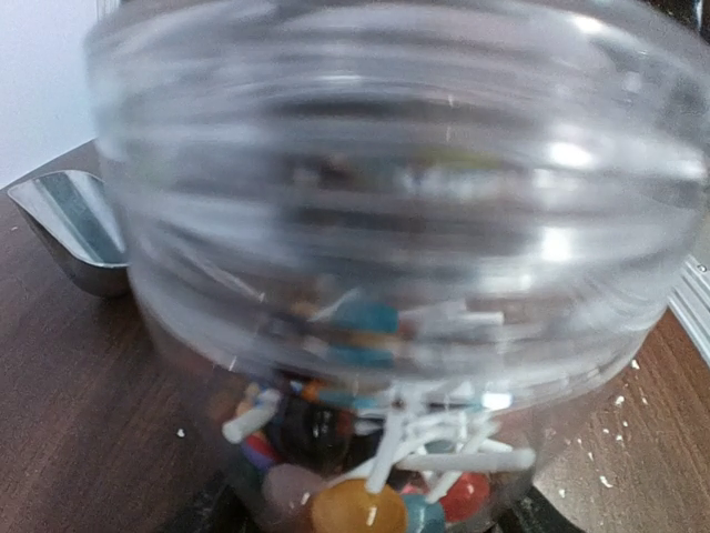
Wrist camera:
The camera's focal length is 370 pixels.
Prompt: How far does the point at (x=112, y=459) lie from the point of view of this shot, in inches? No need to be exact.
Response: I'd say 4 inches.

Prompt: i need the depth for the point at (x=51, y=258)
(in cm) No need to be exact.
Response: 20 centimeters.

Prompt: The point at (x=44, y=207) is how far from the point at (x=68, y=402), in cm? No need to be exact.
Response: About 11 centimeters apart.

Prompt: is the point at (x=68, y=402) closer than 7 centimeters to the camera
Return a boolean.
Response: False

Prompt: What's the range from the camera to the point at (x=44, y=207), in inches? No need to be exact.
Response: The point at (x=44, y=207) sits about 6 inches away.

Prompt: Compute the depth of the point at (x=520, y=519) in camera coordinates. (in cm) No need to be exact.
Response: The point at (x=520, y=519) sits about 6 centimeters away.

